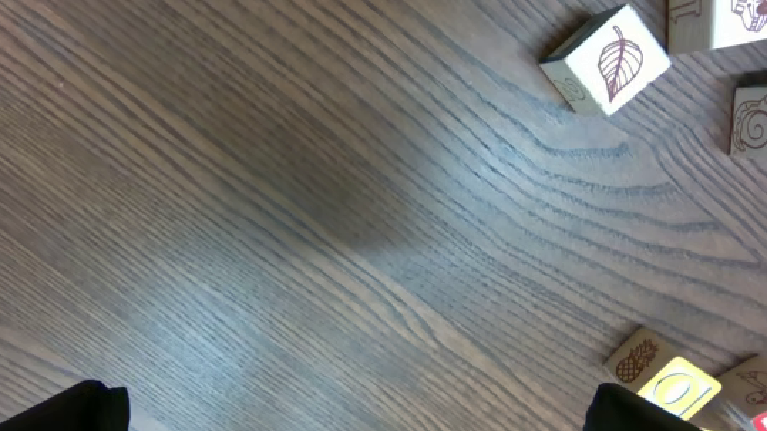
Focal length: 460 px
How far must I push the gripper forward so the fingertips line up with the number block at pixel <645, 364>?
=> About 10.6 centimetres.
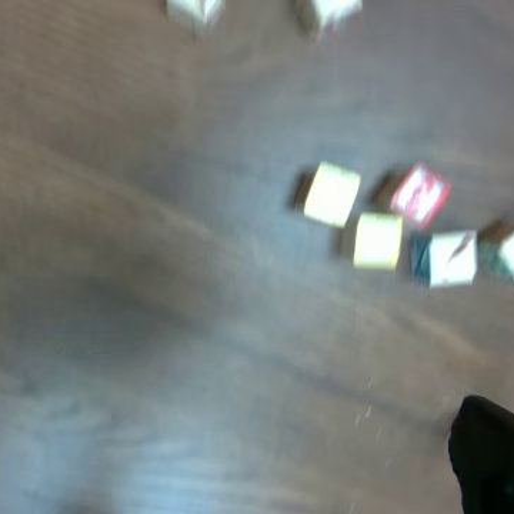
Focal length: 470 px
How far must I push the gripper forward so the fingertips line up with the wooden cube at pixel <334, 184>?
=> About 22.4 centimetres.
